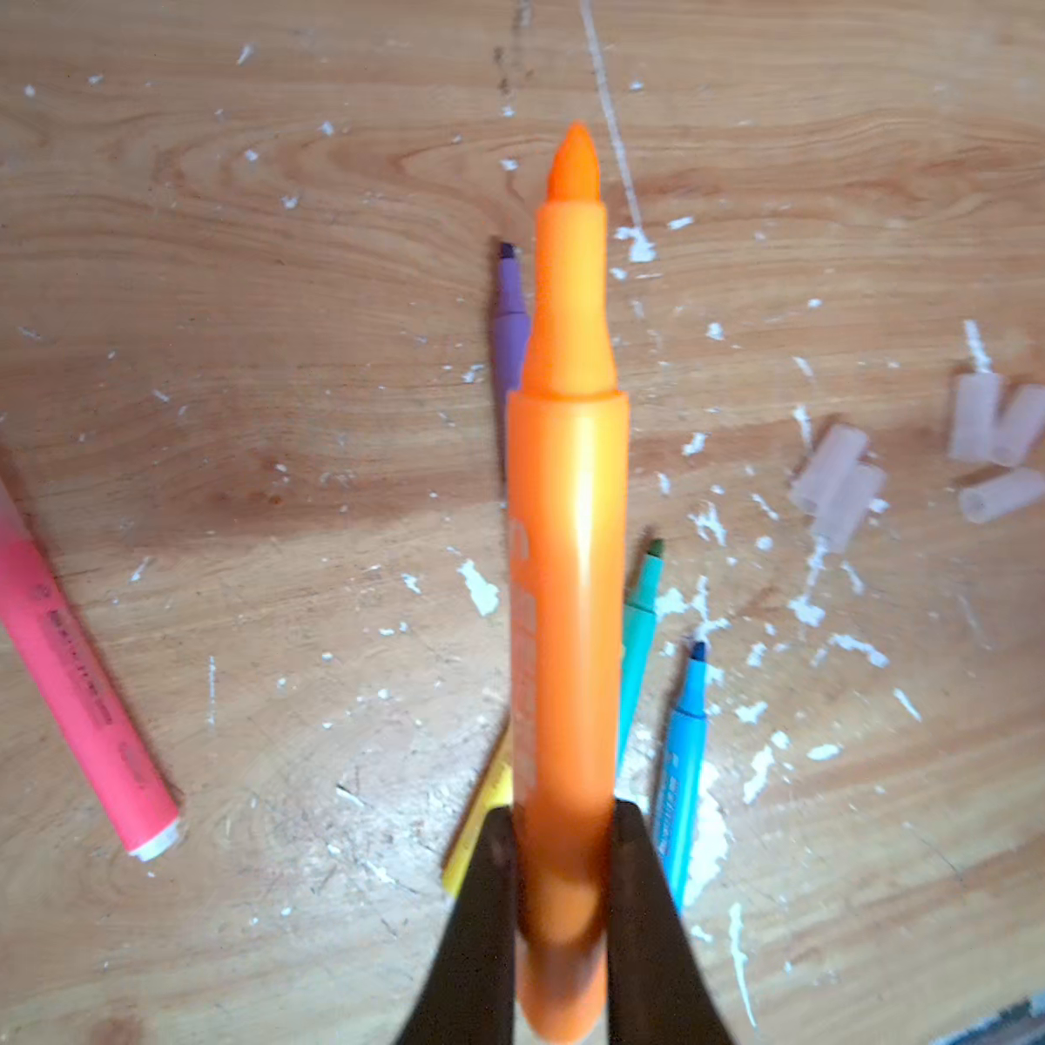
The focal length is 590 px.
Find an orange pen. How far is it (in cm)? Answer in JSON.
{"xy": [569, 407], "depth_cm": 6.9}
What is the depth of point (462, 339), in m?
0.214
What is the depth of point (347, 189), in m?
0.204
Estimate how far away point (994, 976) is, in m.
0.277
